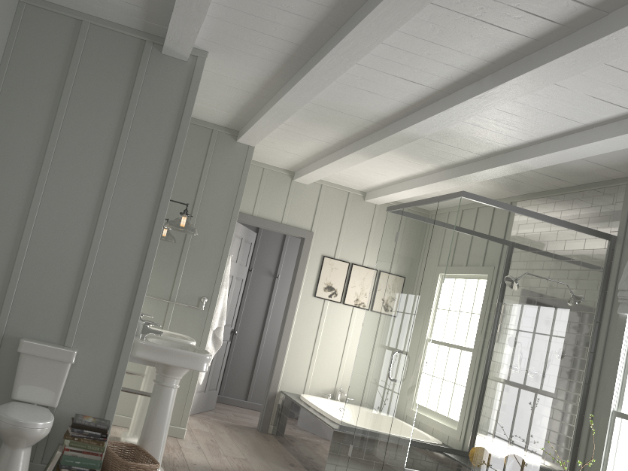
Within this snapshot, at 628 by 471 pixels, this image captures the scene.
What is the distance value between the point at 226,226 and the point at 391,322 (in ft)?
5.83

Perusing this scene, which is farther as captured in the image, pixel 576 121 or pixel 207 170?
pixel 207 170

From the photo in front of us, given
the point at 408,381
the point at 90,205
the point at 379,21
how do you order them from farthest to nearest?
the point at 408,381
the point at 90,205
the point at 379,21

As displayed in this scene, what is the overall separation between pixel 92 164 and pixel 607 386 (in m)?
3.64

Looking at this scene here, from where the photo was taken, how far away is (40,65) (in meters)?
3.89

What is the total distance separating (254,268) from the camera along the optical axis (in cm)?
841

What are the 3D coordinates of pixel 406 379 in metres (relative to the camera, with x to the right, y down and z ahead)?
(0.63, 0.99, 4.67)

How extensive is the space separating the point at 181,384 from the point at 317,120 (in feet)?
8.47

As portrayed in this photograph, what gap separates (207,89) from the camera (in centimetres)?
497

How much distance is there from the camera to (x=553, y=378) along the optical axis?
15.6ft

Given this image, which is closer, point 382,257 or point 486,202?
point 486,202

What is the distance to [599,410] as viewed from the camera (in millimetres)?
4639

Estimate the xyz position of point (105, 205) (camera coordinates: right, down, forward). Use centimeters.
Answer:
(-127, -18, 396)

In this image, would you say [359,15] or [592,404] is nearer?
[359,15]

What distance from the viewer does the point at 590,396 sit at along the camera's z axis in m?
4.73

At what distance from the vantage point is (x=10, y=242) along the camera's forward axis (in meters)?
3.79

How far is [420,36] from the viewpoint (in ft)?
11.1

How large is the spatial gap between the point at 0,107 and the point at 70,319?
1333 mm

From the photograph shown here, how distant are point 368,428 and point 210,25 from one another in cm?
308

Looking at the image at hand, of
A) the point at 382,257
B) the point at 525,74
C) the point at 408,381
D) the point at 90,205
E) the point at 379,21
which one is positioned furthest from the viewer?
the point at 382,257

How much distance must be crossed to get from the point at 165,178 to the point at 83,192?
0.51m

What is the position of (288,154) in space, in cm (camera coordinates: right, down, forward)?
(-25, -79, 652)

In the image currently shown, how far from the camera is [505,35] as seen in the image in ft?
10.5
